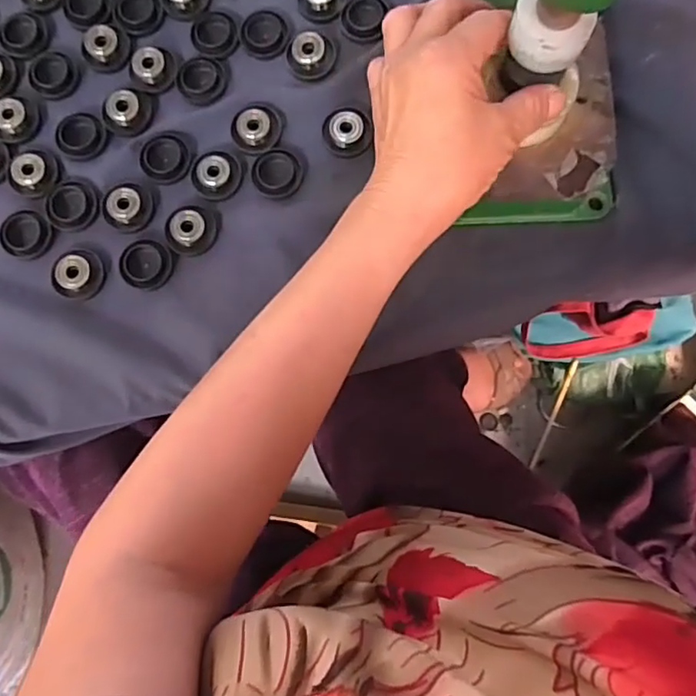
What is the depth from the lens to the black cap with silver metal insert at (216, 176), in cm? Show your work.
Edges: (191, 176), (242, 176)
Physical size across the view ≈ 3.3 cm
Apparent size = 242 - 191 = 51 px
Focal length ≈ 580 px
Depth = focal length · physical size / apparent size = 580 · 3.3 / 51 = 37.5 cm
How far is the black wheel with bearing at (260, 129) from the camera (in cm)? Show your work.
Edges: (230, 129), (282, 129)
Physical size across the view ≈ 3.4 cm
Apparent size = 282 - 230 = 52 px
Depth = focal length · physical size / apparent size = 580 · 3.4 / 52 = 37.9 cm
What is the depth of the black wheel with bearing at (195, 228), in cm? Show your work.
Edges: (165, 230), (219, 230)
Physical size across the view ≈ 3.5 cm
Apparent size = 219 - 165 = 54 px
Depth = focal length · physical size / apparent size = 580 · 3.5 / 54 = 37.6 cm
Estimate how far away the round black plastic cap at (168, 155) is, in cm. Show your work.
Edges: (164, 133), (164, 183)
Physical size across the view ≈ 3.3 cm
Apparent size = 183 - 133 = 50 px
Depth = focal length · physical size / apparent size = 580 · 3.3 / 50 = 38.3 cm
